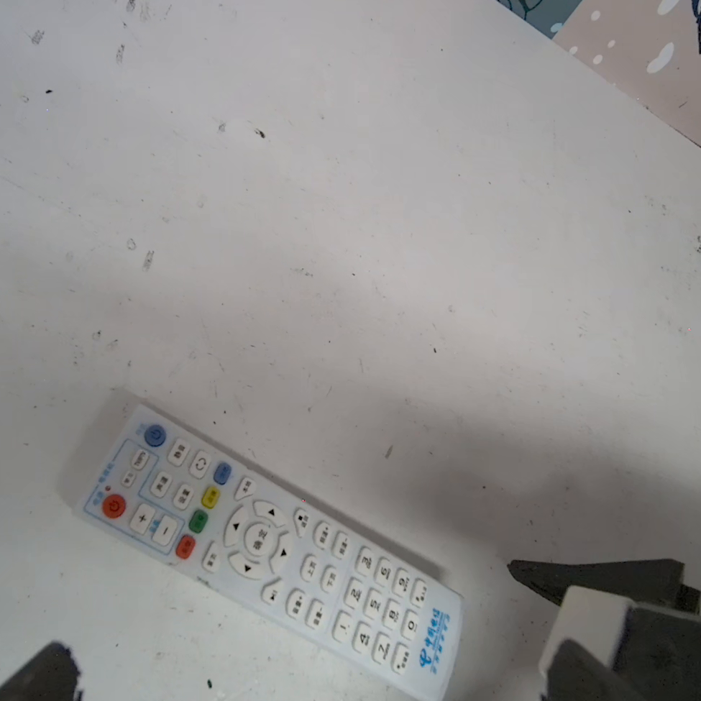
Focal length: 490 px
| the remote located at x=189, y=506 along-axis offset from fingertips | 111 mm. |
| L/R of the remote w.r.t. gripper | Left. |
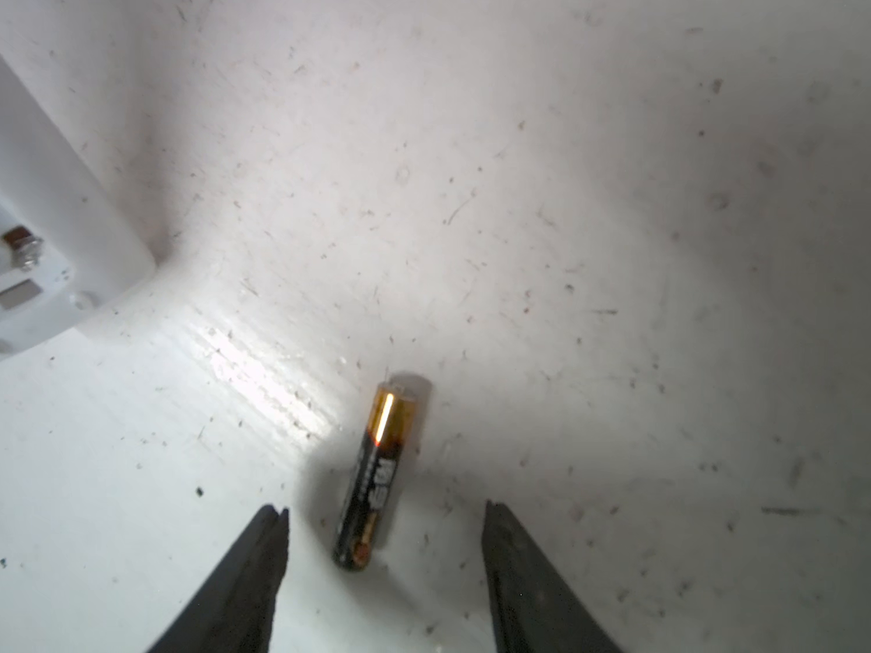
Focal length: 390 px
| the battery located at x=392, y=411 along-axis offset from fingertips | 13 mm. |
